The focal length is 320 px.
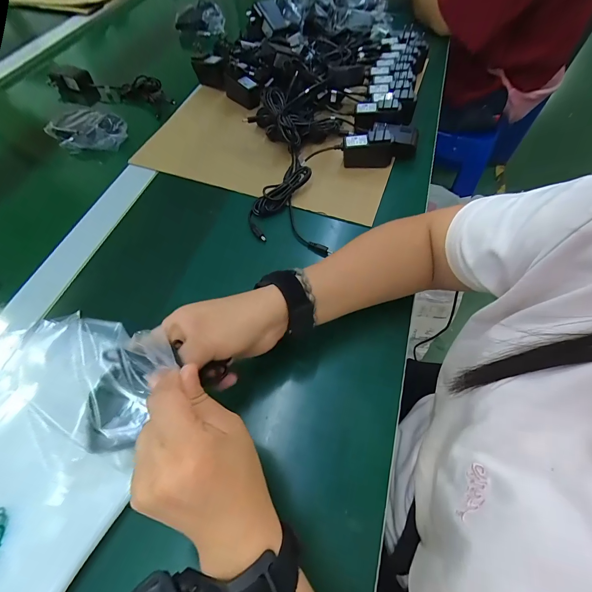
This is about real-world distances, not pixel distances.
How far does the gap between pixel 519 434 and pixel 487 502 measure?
45 millimetres

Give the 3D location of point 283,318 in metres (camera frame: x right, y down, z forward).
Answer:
(-0.010, 0.018, 0.265)

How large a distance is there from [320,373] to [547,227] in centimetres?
22.0

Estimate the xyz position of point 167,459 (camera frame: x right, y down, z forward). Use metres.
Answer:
(-0.066, 0.084, 0.167)

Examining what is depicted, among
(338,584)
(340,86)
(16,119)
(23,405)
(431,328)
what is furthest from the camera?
(16,119)

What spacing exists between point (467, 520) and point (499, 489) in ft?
0.093

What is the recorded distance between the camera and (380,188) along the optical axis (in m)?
0.496

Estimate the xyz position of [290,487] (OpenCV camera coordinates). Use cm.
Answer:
(-0.5, 17.2, 29.0)

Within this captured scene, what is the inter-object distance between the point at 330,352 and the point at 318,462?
103mm

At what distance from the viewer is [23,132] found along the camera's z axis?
1.136 meters

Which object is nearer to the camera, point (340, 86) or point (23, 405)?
point (23, 405)

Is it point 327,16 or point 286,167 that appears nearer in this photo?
point 286,167

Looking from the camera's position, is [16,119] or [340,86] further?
[16,119]

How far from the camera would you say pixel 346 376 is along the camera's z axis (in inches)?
12.74

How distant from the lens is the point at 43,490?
26.0 centimetres

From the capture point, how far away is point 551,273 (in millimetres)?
200

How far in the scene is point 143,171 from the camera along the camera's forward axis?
1.611 feet

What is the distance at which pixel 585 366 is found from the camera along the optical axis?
6.59 inches

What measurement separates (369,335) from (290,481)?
0.158 metres

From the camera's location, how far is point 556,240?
194 millimetres

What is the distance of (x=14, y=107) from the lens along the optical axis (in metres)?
1.097

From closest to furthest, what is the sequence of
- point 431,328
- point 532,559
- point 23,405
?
point 532,559, point 23,405, point 431,328

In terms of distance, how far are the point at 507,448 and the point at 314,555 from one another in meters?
0.176
